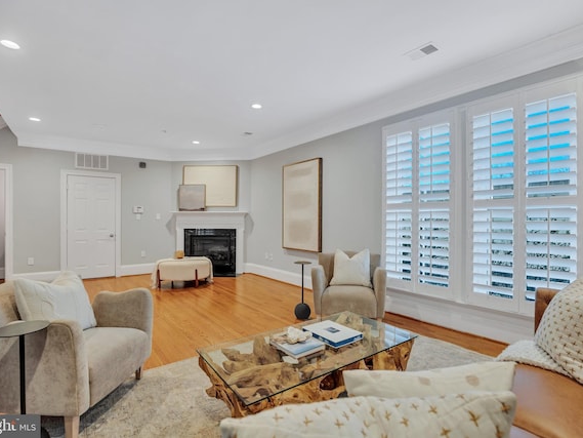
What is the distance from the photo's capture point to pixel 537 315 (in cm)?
197

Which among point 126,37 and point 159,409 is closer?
point 159,409

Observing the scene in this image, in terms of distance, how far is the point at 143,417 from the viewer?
1921 mm

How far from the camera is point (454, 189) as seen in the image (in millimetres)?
3262

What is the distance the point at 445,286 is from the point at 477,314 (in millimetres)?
392

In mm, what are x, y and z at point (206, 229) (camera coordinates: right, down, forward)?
(-1815, 220, 6789)

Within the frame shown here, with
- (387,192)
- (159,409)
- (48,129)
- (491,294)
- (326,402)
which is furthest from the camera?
(48,129)

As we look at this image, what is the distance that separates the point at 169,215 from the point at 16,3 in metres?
5.01

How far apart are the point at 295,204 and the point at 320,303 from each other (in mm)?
2455

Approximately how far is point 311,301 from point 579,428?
354cm

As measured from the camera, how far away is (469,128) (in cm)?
315

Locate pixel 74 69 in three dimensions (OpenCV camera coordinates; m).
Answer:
(-2.18, -1.50, 3.21)

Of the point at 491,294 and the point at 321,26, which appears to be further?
the point at 491,294

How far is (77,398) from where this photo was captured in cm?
165

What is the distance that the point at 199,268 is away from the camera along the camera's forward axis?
217 inches

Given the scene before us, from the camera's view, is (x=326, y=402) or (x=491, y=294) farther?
(x=491, y=294)

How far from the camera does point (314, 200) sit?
512 centimetres

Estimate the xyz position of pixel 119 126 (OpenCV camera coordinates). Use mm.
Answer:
(-2789, -1496, 5170)

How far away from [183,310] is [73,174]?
392 centimetres

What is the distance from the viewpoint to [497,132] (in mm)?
2941

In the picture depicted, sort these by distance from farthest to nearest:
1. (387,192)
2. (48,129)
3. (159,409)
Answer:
(48,129), (387,192), (159,409)

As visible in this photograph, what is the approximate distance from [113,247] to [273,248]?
325 cm

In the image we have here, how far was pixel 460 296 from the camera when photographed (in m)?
3.25
